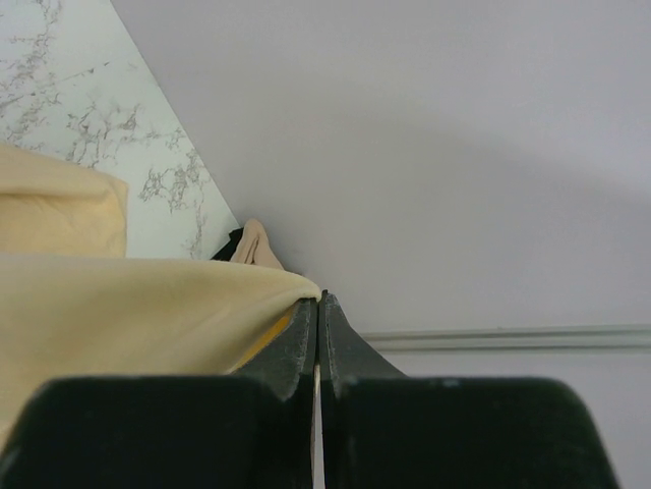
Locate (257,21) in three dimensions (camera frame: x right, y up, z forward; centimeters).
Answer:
(-7.7, 26.2, 46.3)

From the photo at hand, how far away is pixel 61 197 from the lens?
40.8 cm

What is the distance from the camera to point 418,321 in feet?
2.232

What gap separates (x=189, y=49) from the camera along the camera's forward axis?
0.509 meters

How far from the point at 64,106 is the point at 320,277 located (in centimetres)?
43.4

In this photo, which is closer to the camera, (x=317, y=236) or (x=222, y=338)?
(x=222, y=338)

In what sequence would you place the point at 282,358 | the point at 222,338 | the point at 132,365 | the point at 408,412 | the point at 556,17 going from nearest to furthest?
the point at 408,412 → the point at 282,358 → the point at 222,338 → the point at 132,365 → the point at 556,17

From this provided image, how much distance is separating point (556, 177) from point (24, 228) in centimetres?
57.6

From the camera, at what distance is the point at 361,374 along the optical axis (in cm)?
7.5

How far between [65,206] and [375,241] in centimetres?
40.2

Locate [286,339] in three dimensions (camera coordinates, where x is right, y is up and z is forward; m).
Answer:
(-0.009, -0.023, 0.097)

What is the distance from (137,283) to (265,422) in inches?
6.58

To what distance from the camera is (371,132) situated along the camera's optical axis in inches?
19.80

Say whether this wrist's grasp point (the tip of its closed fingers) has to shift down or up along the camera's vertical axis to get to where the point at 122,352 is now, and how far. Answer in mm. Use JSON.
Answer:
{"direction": "down", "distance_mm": 31}

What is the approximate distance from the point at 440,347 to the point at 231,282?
0.568m

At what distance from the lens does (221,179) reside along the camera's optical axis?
626 millimetres

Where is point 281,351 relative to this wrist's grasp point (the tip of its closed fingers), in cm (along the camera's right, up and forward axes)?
(-0.8, -0.3, -6.0)

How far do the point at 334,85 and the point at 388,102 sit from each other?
0.069 metres

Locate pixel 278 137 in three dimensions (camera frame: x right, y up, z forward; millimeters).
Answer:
(-63, 150, 549)

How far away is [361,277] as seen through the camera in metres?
0.661

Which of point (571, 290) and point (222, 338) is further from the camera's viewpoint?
point (571, 290)

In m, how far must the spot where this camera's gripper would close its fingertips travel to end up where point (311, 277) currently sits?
0.550

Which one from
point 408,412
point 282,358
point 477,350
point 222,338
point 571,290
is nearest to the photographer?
point 408,412

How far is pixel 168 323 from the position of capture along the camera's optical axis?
18.4 cm

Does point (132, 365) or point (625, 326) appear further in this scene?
point (625, 326)

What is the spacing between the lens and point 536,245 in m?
0.528

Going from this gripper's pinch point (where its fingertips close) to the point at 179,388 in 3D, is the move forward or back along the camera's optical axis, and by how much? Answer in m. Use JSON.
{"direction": "back", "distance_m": 0.116}
